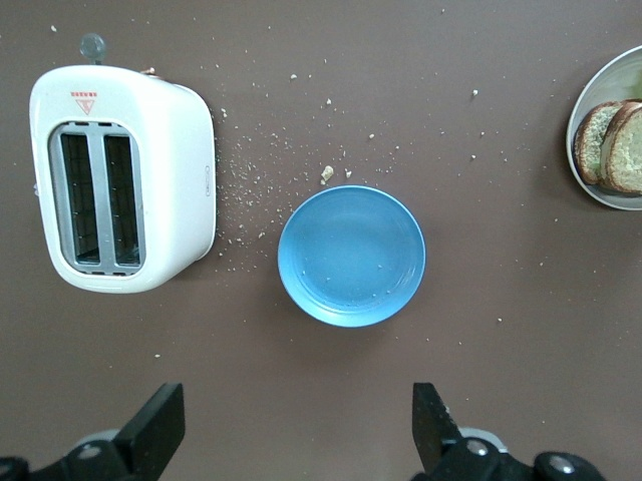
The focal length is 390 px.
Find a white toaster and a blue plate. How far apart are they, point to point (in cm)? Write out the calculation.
White toaster: pixel (123, 137), depth: about 36.7 cm
Blue plate: pixel (351, 246), depth: about 53.8 cm
Offset in the image plane: about 25.1 cm
Depth offset = 53.8 - 36.7 = 17.1 cm
Distance = sqrt(offset in the image plane^2 + depth offset^2) = sqrt(25.1^2 + 17.1^2) = 30.4 cm
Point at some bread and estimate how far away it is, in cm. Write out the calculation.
Pixel: (620, 165)
Opposite edges: (620, 108), (620, 190)
Size in pixels = 190 - 108 = 82 px
Real size: about 9.5 cm
Distance = focal length * real size / size in pixels = 390 * 9.5 / 82 = 45.2 cm
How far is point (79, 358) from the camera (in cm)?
59.9
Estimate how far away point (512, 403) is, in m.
0.595
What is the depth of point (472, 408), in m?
0.600
